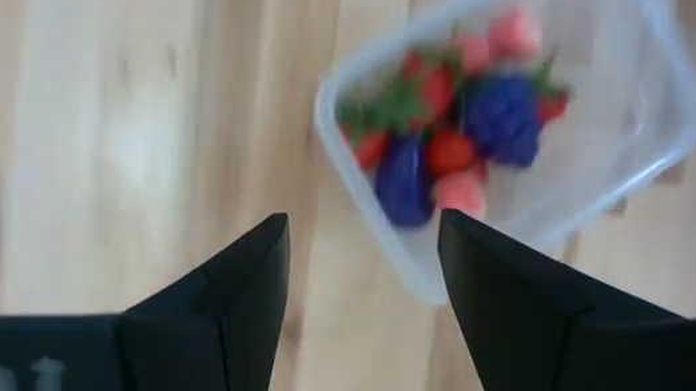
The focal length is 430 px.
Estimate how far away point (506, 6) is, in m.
0.277
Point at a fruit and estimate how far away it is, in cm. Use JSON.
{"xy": [402, 179], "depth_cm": 23.8}
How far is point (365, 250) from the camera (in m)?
0.273
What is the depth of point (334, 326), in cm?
27.4
